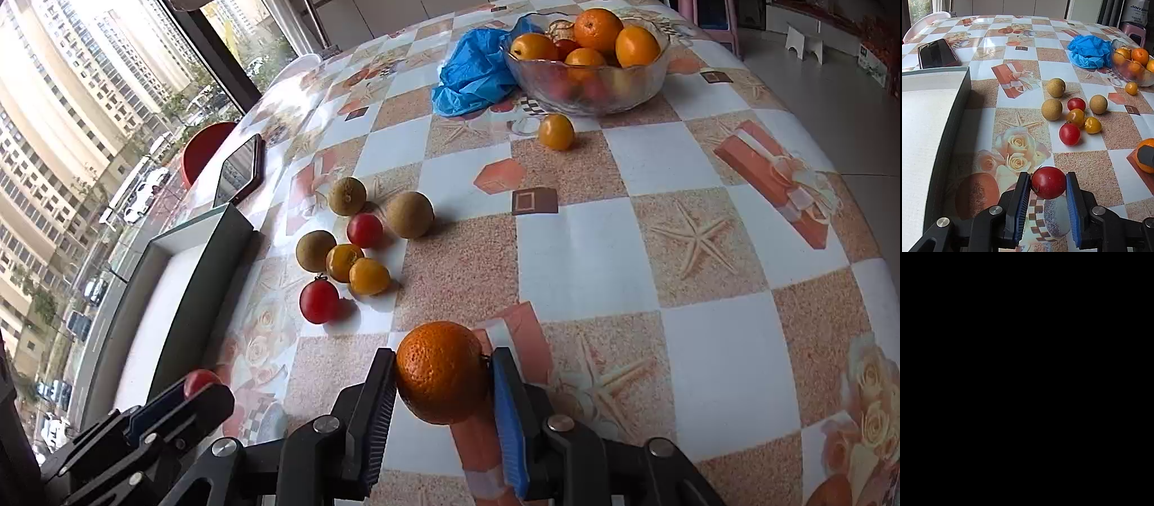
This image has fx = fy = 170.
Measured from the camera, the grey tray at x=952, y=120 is 16.9 cm away.
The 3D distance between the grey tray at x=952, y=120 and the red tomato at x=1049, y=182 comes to 11.8 cm.
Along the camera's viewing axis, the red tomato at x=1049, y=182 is 10.5 cm out.
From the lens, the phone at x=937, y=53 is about 30.6 cm away.
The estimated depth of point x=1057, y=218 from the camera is 13.3 cm.
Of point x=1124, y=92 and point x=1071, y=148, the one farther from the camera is point x=1124, y=92.
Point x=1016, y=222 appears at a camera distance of 7.3 cm.
